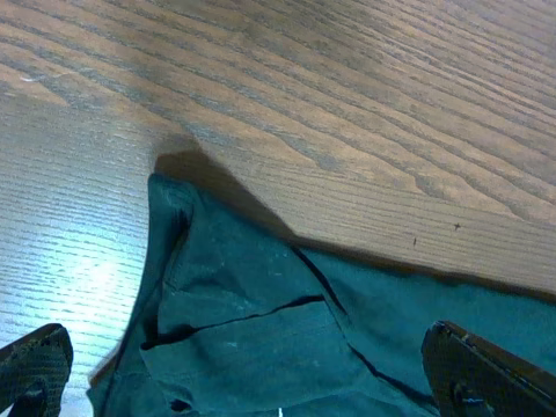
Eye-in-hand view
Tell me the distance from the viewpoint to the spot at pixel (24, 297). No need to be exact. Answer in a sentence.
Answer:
The distance from the camera to the spot at pixel (24, 297) is 22 centimetres.
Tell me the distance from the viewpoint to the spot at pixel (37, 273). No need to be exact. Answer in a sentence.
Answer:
The distance from the camera to the spot at pixel (37, 273) is 22 centimetres.
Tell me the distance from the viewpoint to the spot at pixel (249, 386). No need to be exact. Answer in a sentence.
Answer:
The distance from the camera to the spot at pixel (249, 386) is 25 centimetres.
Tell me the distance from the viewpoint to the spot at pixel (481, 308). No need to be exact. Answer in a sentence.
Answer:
The distance from the camera to the spot at pixel (481, 308) is 32 centimetres.
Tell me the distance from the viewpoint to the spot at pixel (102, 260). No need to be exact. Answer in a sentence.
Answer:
The distance from the camera to the spot at pixel (102, 260) is 23 centimetres.
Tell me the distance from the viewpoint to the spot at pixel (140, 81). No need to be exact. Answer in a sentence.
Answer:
The distance from the camera to the spot at pixel (140, 81) is 22 centimetres.
